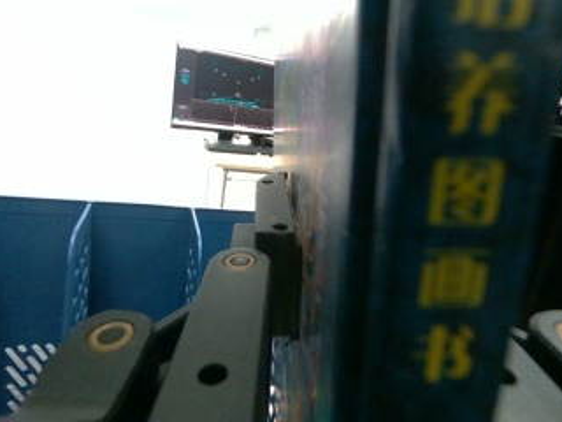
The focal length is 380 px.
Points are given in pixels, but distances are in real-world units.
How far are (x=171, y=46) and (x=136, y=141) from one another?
0.42 metres

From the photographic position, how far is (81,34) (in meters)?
1.40

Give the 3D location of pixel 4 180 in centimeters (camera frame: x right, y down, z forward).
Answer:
(-103.0, -11.5, 140.8)

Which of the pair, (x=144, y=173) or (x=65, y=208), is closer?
(x=65, y=208)

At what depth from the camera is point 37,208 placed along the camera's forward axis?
0.984 ft

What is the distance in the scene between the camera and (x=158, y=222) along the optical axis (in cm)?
33.4

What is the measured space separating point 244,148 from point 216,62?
1.317ft

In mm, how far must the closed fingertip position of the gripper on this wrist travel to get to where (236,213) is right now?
248

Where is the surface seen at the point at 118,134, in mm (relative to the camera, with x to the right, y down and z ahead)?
(-675, -318, 1579)

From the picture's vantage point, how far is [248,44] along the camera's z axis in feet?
5.83

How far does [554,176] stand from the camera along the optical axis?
1.39m

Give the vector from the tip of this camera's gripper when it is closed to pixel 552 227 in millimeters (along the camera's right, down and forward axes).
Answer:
(978, 65, 1262)

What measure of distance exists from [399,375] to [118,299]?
13.51 inches

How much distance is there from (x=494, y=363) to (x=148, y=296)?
34.4 cm

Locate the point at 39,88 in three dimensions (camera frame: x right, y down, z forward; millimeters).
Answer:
(-880, -445, 1379)

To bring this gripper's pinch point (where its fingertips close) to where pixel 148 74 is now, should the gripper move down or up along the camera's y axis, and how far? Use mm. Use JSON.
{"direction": "up", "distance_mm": 558}

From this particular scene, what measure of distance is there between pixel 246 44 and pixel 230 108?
29.8 centimetres

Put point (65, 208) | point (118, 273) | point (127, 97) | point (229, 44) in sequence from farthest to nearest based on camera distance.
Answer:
1. point (229, 44)
2. point (127, 97)
3. point (118, 273)
4. point (65, 208)

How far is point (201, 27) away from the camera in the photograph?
163.8 cm

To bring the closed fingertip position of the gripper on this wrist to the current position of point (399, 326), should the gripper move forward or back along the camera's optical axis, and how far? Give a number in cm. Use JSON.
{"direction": "back", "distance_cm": 6.0}

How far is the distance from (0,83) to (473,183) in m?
1.67

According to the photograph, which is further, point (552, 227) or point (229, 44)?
point (229, 44)

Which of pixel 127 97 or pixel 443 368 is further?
pixel 127 97

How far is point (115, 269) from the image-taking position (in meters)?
0.34

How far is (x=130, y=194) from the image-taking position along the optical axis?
1.69 m

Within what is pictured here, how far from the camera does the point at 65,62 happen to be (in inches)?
55.10

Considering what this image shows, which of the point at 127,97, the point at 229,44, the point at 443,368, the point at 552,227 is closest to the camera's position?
the point at 443,368
